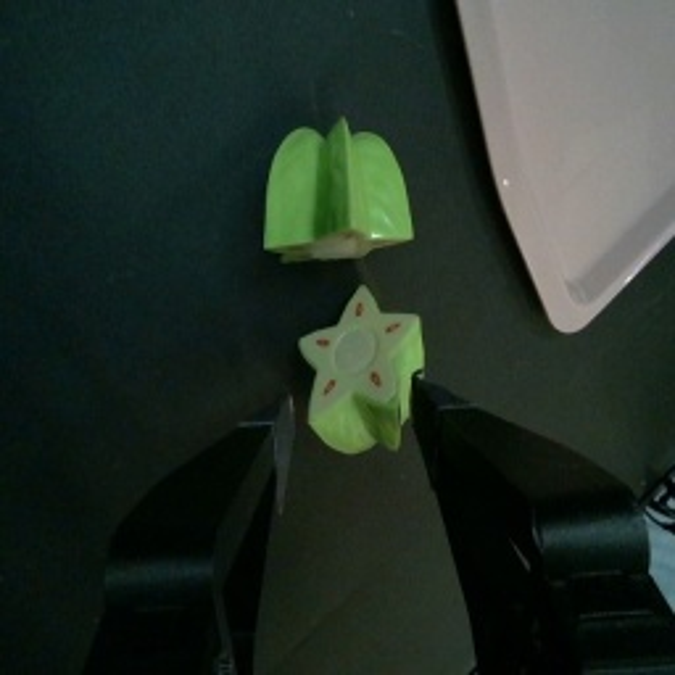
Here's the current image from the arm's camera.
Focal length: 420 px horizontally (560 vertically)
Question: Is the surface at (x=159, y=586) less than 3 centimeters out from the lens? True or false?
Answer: false

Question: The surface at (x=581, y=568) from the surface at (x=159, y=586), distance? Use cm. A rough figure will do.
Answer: 7 centimeters

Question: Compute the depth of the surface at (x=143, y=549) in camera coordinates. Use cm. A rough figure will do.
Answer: 7 centimeters

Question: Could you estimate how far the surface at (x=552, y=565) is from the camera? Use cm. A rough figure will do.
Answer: 7 centimeters

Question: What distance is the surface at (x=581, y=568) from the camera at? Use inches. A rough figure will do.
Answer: 3 inches

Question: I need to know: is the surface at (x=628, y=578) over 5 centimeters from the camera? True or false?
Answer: true

